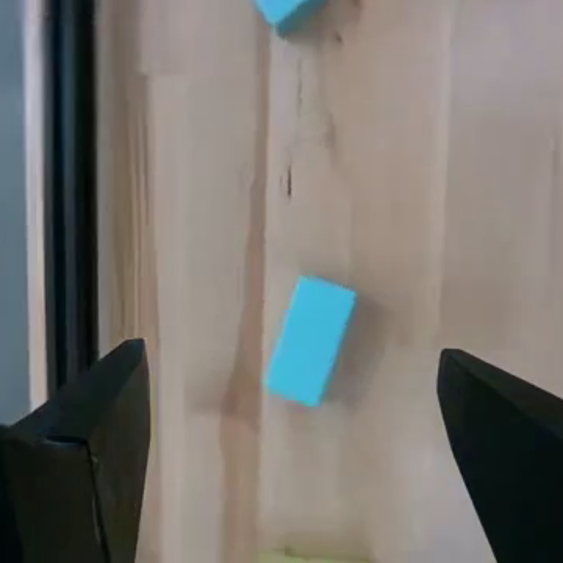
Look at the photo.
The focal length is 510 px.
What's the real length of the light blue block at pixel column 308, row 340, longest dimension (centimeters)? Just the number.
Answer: 6.1
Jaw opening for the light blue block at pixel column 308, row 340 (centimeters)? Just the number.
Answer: 3.0
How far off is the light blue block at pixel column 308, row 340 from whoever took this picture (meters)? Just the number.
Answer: 0.244
